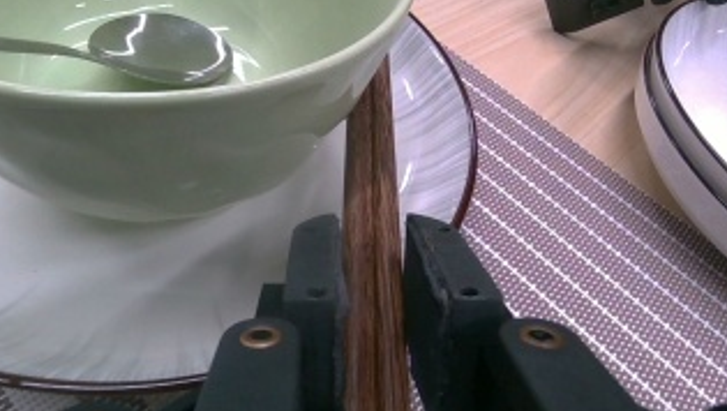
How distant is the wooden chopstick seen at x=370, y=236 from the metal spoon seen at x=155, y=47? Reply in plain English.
Straight-line distance, the metal spoon seen at x=155, y=47 to the wooden chopstick seen at x=370, y=236: 10.8 centimetres.
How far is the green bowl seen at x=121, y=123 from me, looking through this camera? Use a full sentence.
Seen from the camera, the green bowl seen at x=121, y=123 lies at a depth of 7.6 centimetres.
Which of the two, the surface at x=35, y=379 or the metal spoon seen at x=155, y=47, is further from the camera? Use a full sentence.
Ranking the surface at x=35, y=379 and the metal spoon seen at x=155, y=47 by depth, the farther comes out as the metal spoon seen at x=155, y=47.
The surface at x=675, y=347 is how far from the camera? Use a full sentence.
Looking through the camera, the surface at x=675, y=347 is about 16.5 centimetres away.
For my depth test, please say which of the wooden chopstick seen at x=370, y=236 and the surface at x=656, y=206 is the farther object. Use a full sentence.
For the wooden chopstick seen at x=370, y=236 versus the surface at x=656, y=206, the deeper object is the surface at x=656, y=206.
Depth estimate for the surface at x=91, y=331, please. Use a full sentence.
In this image, the depth of the surface at x=91, y=331 is roughly 11.5 centimetres.
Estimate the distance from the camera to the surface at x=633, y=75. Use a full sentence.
The surface at x=633, y=75 is at a depth of 26.0 centimetres.
